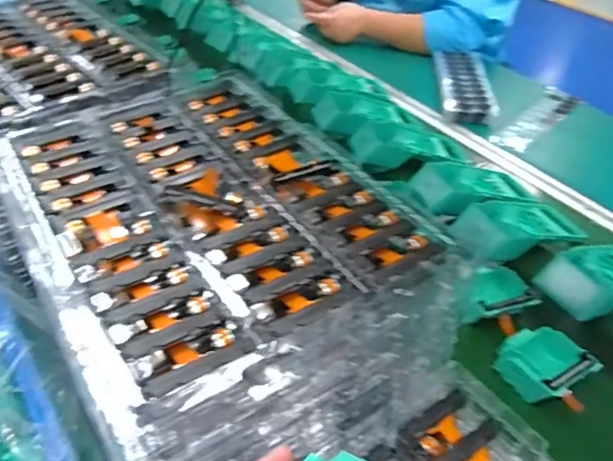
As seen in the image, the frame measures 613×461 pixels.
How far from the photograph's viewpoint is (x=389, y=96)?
1.073 metres

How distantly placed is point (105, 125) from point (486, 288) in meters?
0.454

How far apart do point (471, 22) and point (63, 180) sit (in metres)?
1.051

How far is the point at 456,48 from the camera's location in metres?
1.245

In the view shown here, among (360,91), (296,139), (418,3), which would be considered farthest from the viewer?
(418,3)

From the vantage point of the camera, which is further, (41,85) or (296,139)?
(41,85)

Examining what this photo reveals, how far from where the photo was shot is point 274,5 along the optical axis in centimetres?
155.9

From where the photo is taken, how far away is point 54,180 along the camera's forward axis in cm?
46.8

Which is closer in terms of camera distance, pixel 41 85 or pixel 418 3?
pixel 41 85

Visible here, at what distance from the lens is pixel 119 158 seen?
0.497m

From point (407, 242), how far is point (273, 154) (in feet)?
0.543

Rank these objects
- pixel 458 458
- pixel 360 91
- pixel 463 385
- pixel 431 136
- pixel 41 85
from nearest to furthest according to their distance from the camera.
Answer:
pixel 458 458
pixel 463 385
pixel 41 85
pixel 431 136
pixel 360 91

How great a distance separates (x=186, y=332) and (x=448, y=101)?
83.8 cm

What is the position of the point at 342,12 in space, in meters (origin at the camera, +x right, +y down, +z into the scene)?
(0.086, -0.508, 1.292)

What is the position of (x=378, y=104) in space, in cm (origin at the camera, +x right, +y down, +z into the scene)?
(13.9, -23.8, 103.2)

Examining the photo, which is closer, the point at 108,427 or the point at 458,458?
the point at 458,458

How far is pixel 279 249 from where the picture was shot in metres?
0.402

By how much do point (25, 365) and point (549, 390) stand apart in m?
0.501

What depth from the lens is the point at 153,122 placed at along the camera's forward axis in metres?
0.550

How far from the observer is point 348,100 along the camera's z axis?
986 millimetres

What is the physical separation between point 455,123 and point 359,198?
2.132 feet

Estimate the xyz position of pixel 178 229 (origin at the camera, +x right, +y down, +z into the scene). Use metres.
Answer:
(-0.099, 0.000, 0.414)

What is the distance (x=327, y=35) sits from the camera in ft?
4.340
